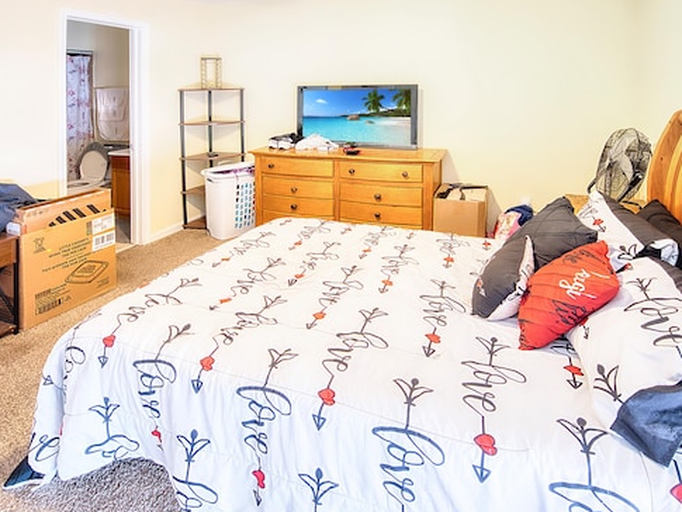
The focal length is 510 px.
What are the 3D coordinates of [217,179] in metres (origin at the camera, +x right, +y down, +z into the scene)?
(-1.15, -0.71, 4.68)

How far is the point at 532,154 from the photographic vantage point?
14.3 ft

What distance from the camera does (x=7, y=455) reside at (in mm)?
1930

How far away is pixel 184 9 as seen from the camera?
4759 millimetres

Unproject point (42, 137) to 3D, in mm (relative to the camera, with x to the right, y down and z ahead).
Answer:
(-2138, -852, 3581)

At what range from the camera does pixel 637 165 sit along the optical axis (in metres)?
2.85

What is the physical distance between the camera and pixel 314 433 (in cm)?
134

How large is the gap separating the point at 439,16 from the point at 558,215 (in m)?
2.98

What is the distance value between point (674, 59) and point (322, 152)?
2586 mm

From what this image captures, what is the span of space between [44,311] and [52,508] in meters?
1.69

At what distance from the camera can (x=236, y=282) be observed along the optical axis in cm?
208

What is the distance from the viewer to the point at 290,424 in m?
1.36

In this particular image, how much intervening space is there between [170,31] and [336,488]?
178 inches

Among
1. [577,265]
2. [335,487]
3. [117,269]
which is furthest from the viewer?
[117,269]

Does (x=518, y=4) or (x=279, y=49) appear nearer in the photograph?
(x=518, y=4)

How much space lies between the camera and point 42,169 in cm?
361

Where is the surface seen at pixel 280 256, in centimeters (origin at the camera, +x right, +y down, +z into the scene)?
(-29, 0, 243)

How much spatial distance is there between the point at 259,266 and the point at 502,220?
225 centimetres

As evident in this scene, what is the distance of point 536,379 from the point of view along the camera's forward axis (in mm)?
1413

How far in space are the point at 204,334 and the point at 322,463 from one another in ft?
1.79

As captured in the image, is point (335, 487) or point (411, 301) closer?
point (335, 487)

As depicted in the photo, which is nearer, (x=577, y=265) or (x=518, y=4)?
(x=577, y=265)

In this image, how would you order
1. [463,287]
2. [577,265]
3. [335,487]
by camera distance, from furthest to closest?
[463,287], [577,265], [335,487]
